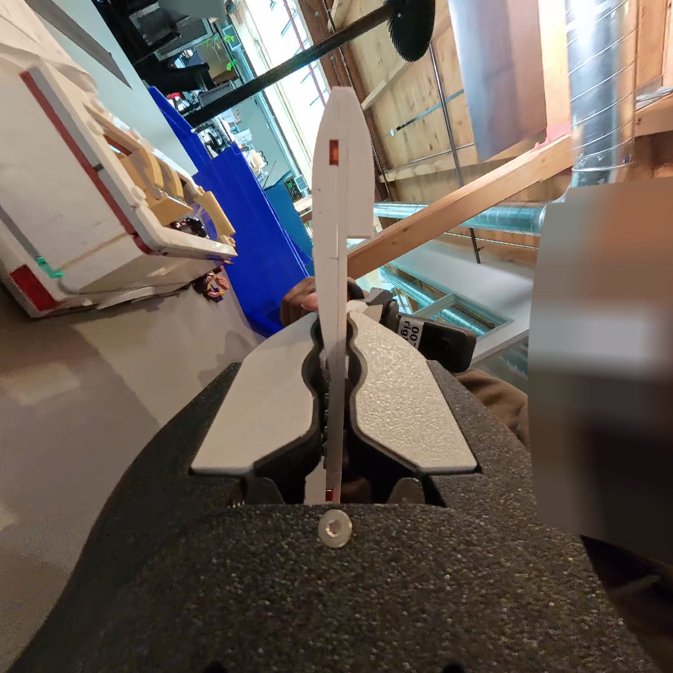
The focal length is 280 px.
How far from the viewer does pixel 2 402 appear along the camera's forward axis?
9.5 cm

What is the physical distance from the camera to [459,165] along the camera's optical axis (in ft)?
10.857

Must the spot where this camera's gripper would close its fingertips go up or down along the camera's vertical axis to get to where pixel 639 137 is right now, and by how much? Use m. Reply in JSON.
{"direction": "up", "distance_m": 1.320}

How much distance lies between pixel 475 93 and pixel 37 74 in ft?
8.153

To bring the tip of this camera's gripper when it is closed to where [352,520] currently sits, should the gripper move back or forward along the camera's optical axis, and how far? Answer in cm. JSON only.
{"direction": "back", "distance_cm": 9.3}

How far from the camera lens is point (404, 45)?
1363 millimetres

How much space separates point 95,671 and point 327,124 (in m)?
0.128

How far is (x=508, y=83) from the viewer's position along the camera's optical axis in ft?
5.970

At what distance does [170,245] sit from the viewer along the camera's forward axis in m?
0.116

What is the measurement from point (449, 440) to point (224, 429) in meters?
0.056

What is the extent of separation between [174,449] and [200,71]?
2515 mm

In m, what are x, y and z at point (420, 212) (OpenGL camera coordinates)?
(0.568, 0.835, -1.909)

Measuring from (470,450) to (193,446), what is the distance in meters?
0.066

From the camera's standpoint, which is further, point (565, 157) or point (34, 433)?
point (565, 157)

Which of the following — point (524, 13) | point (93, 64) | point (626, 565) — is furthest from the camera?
point (524, 13)

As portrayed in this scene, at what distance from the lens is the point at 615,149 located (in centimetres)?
149.5

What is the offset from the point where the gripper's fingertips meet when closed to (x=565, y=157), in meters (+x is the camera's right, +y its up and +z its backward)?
(1.511, 1.171, -1.715)

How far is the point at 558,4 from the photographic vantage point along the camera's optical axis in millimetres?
1571

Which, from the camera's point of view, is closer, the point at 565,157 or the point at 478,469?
the point at 478,469

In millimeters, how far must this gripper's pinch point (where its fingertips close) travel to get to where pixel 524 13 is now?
2701

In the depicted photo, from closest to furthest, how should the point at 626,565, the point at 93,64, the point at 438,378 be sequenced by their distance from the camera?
1. the point at 438,378
2. the point at 626,565
3. the point at 93,64

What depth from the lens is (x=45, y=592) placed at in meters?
0.083

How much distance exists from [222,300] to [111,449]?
0.245 m

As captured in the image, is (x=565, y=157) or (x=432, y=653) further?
(x=565, y=157)

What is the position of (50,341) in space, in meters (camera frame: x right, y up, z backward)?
(-0.122, -0.002, -0.121)

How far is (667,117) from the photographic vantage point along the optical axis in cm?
153.7

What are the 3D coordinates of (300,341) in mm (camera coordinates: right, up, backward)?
(-13, -2, -105)
